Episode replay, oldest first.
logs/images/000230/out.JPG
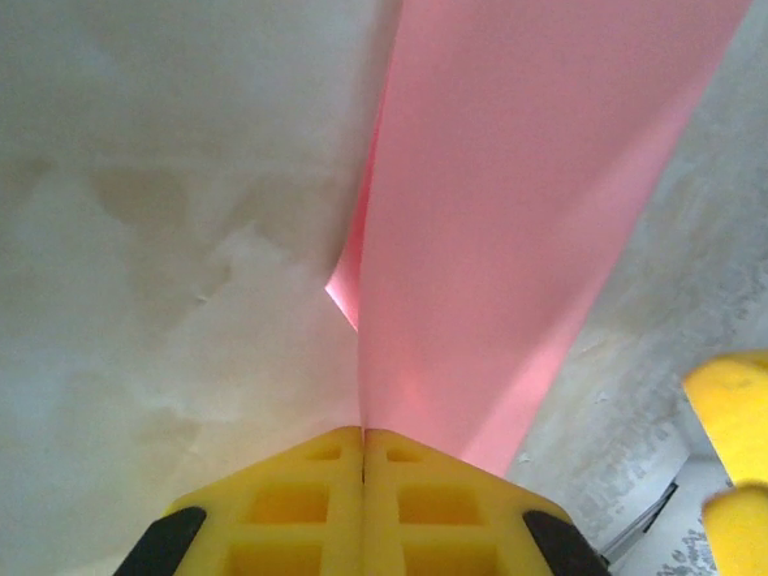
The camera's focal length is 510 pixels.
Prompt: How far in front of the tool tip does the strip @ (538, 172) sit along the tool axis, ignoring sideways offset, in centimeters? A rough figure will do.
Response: 3cm

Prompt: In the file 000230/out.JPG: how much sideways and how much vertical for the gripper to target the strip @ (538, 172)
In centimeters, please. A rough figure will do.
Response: right by 3cm / up by 4cm

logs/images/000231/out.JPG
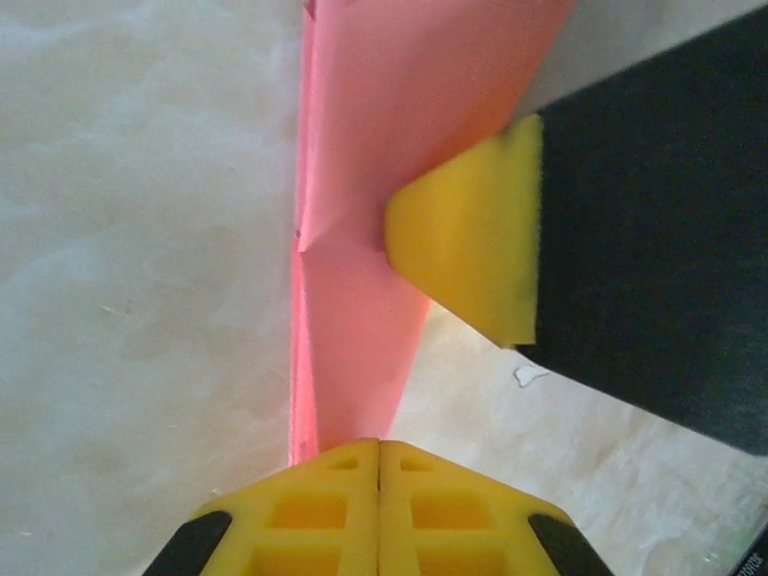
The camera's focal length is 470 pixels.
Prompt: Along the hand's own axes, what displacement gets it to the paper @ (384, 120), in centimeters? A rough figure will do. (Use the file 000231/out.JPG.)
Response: right by 0cm / up by 6cm / forward by 3cm

